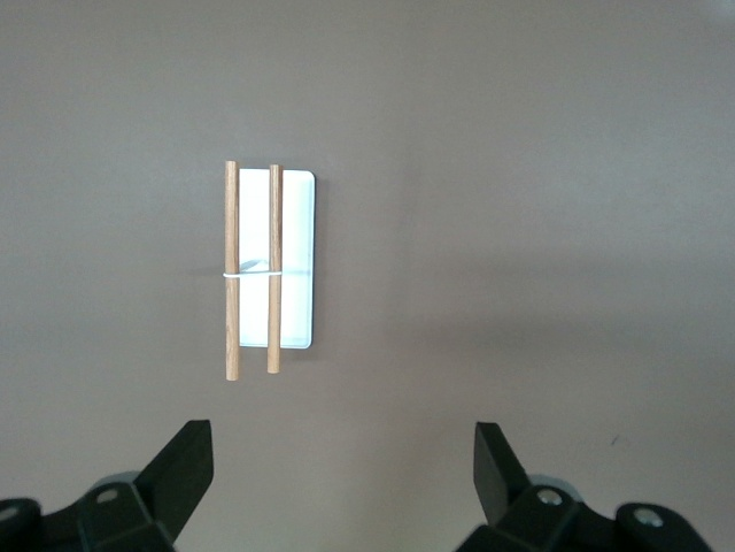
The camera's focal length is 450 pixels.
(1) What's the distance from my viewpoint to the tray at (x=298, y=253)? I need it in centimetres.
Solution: 60.8
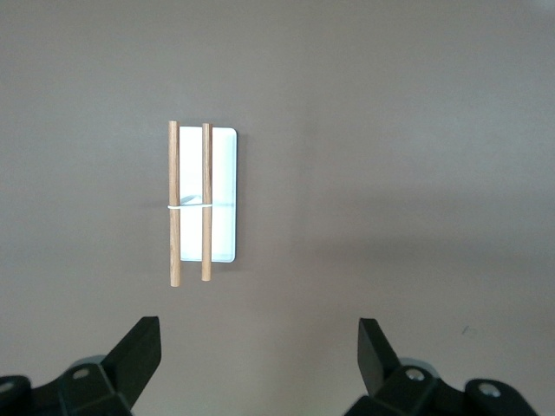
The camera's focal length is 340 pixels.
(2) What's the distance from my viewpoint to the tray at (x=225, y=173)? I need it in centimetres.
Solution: 60.1
